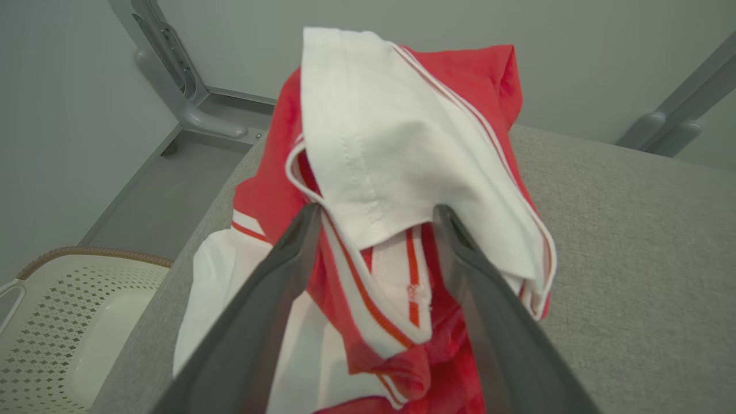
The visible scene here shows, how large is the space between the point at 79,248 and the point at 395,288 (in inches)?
21.09

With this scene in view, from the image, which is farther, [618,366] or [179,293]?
[179,293]

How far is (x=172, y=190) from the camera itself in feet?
2.061

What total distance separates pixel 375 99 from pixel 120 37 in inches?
23.47

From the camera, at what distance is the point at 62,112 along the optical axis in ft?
1.322

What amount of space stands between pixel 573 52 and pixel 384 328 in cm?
52.2

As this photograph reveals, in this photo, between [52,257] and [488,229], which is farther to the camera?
[52,257]

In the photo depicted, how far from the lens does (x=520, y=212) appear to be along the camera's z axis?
0.358 feet

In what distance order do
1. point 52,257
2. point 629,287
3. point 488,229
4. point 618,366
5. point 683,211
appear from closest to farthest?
point 488,229
point 618,366
point 629,287
point 683,211
point 52,257

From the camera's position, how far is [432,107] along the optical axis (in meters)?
0.115

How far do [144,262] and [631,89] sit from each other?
80.3cm

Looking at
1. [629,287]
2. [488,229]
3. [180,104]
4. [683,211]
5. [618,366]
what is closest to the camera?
[488,229]

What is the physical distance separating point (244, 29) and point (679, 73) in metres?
0.741

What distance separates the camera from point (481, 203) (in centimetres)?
10.3

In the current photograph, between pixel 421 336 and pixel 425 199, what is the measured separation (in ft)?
0.159

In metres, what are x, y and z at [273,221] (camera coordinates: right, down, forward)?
(-0.049, 0.012, 0.145)

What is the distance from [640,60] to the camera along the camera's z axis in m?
0.398

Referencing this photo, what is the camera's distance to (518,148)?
0.777 ft

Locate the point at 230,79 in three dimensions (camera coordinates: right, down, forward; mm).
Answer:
(-326, -282, 665)

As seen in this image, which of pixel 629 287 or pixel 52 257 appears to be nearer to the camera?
pixel 629 287

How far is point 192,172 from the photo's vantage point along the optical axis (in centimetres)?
65.4

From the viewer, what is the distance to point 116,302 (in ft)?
1.664

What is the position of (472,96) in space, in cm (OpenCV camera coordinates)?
(5.5, -5.3, 14.6)
